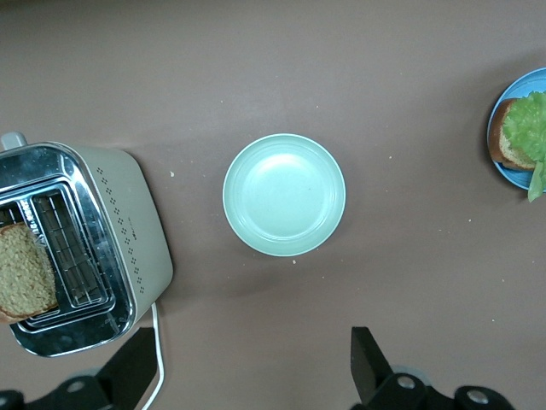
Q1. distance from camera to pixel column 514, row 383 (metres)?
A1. About 0.611 metres.

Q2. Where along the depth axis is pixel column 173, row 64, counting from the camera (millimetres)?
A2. Approximately 529 millimetres.

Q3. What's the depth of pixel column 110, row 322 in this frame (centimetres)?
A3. About 39.2 centimetres from the camera.

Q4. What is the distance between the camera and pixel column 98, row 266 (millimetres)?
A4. About 383 millimetres.

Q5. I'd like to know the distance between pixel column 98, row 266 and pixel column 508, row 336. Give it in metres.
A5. 0.689 metres

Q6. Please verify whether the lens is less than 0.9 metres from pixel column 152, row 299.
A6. Yes

